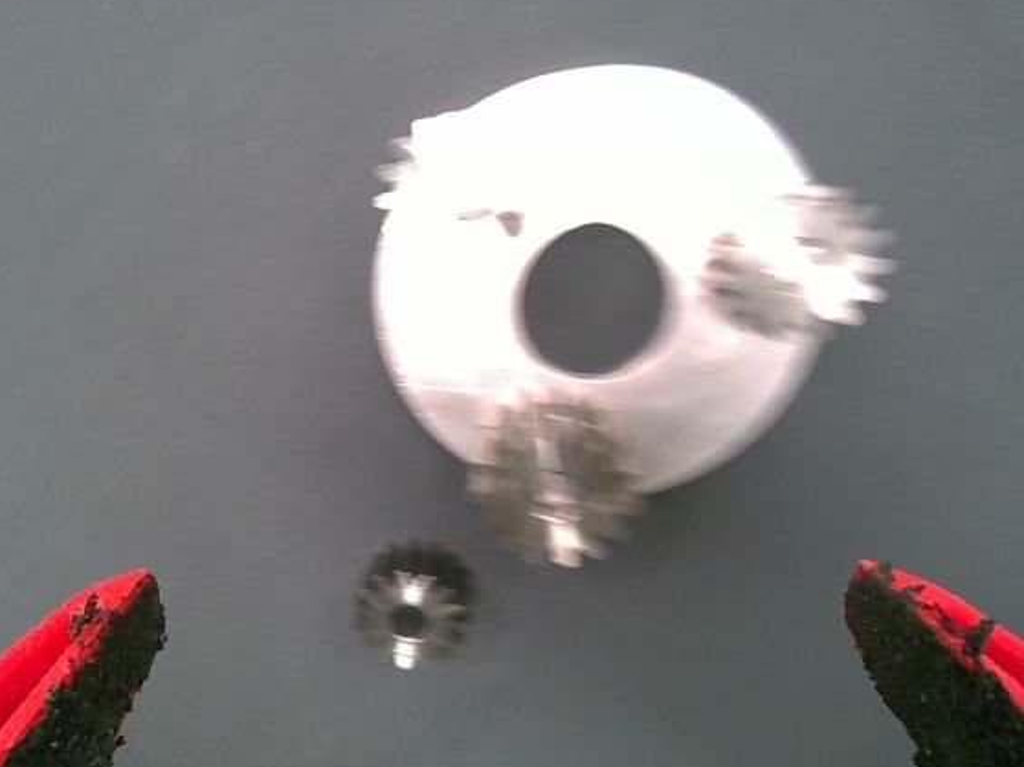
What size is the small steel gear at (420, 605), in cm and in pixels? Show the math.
True size ~ 4.4 cm
Edge pixels: (356, 605), (470, 605)
Size in the image = 470 - 356 = 114 px
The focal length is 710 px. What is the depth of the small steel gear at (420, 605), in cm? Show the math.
Depth = focal length * true size / size in the image = 710 * 4.4 / 114 = 27.4 cm
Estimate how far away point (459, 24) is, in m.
0.209
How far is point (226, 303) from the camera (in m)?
0.238
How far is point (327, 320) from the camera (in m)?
0.236
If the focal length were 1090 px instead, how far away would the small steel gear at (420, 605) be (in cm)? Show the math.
Depth = focal length * true size / size in the image = 1090 * 4.4 / 114 = 42.1 cm
